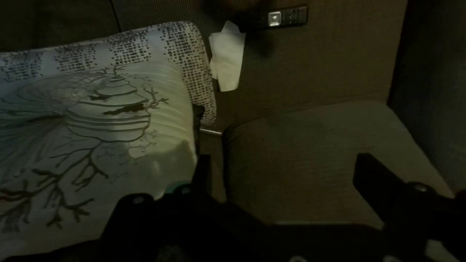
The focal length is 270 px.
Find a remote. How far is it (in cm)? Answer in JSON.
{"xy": [296, 15], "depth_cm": 74.4}
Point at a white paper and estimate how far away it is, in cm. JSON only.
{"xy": [229, 58], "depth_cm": 77.3}
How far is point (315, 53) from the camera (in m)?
0.81
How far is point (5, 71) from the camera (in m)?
0.59
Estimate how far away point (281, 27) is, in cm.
75.3
